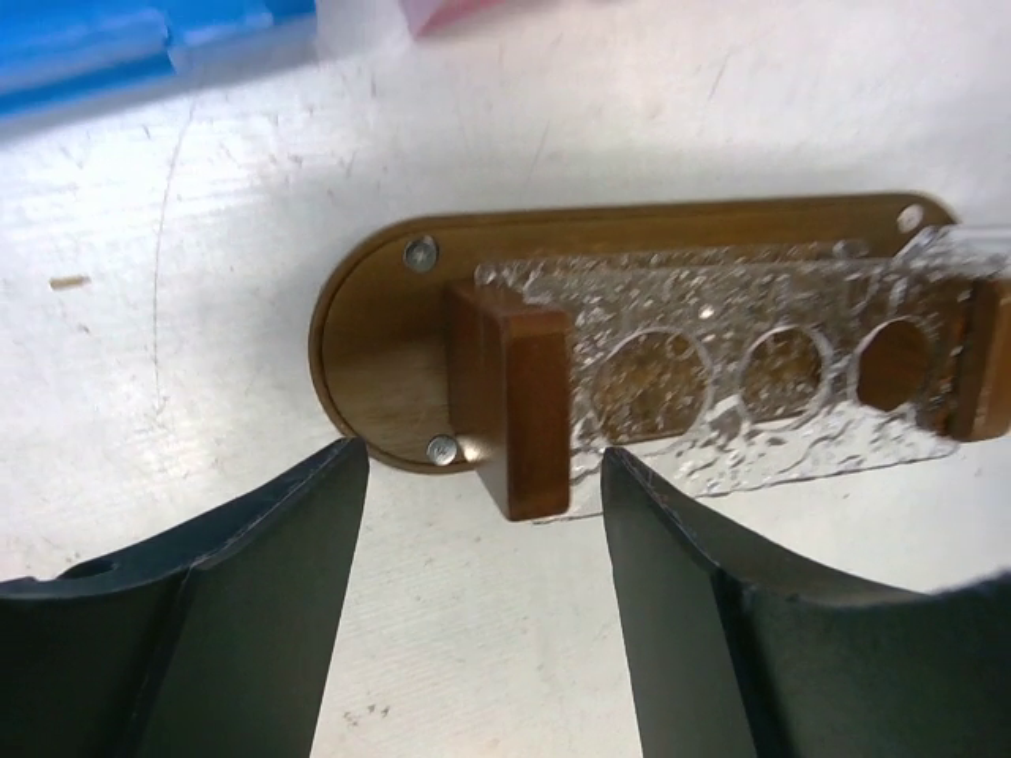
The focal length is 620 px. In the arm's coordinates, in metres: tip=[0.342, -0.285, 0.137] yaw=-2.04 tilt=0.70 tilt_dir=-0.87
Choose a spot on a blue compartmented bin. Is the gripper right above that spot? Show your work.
Blue compartmented bin: at (65, 48)
Going straight down, the gripper lands at: (417, 373)
Offset right in the image ≈ -0.092 m
Offset up in the image ≈ 0.097 m
Image right, in the arm's axes = (cos(yaw), sin(yaw)) = (cos(-2.04), sin(-2.04)) = (-0.452, -0.892)
Image up, in the arm's axes = (-sin(yaw), cos(yaw)) = (0.892, -0.452)
Move = offset right × image right + offset up × image up = -0.092 × (-0.452, -0.892) + 0.097 × (0.892, -0.452) = (0.128, 0.038) m
New position = tip + move = (0.342, -0.285) + (0.128, 0.038) = (0.470, -0.247) m
Length of the move = √(0.128² + 0.038²) = 0.134 m
Lined up (within 0.02 m)? 0.134 ≥ 0.02, so no
